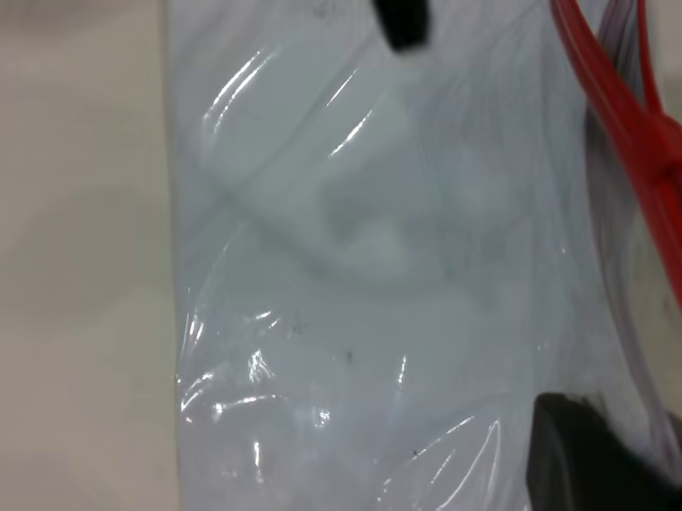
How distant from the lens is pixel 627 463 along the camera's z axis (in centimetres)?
12.1

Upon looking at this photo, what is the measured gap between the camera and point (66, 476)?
0.253 meters

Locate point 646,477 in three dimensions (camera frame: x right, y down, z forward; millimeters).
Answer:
(55, 38, 115)

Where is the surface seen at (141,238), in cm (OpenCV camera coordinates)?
(-8.5, -1.0, 28.4)

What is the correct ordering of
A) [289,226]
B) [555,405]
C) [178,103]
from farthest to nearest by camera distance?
1. [178,103]
2. [289,226]
3. [555,405]

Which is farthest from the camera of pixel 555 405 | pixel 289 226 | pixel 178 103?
pixel 178 103

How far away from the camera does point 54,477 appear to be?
254 millimetres

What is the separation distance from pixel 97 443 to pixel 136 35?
199mm

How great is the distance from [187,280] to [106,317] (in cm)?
3.8

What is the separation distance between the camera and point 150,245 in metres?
0.281

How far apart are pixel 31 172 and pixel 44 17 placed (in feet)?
0.317

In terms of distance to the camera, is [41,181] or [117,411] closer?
[117,411]

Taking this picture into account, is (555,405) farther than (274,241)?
No

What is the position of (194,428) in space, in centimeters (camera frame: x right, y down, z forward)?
(-5.4, 6.4, 24.8)

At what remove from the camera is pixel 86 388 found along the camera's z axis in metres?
0.264

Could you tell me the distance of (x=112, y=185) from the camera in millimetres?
298

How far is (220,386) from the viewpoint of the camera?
249 millimetres

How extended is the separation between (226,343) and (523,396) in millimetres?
115

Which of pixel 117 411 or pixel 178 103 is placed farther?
pixel 178 103

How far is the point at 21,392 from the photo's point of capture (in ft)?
0.892

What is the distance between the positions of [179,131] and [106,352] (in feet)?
0.343

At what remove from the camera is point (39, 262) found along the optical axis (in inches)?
11.56

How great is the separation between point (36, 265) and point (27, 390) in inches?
2.22
